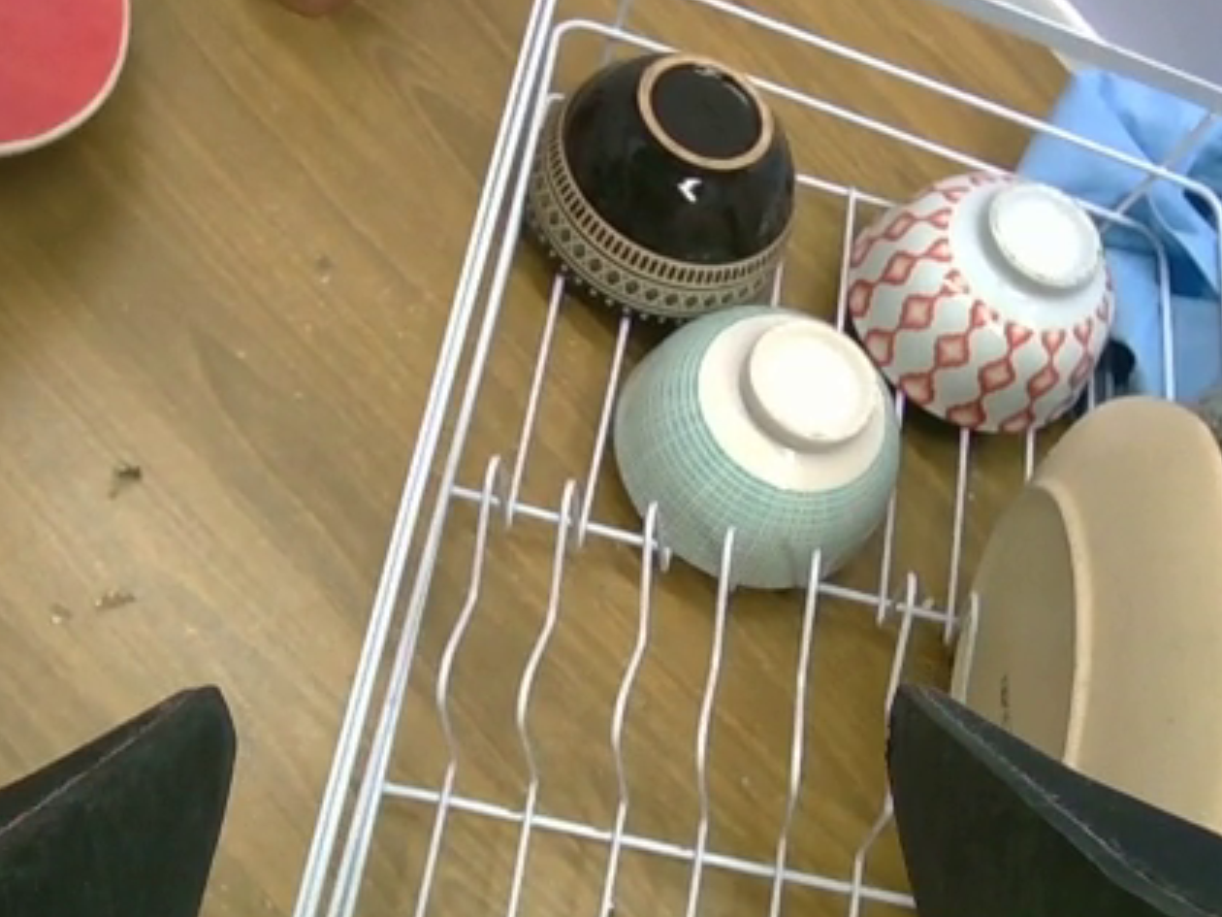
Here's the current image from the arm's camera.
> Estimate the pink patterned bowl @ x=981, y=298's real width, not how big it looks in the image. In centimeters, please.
Probably around 10.3 cm.
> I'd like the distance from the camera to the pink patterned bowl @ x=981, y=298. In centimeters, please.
Maybe 44.1 cm.
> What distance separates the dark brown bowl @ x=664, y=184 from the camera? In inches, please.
Roughly 16.3 in.
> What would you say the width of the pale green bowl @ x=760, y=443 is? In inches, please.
Maybe 3.6 in.
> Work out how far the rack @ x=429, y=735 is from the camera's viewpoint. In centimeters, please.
40.1 cm.
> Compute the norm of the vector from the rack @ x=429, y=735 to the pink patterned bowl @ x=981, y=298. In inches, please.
~10.5 in
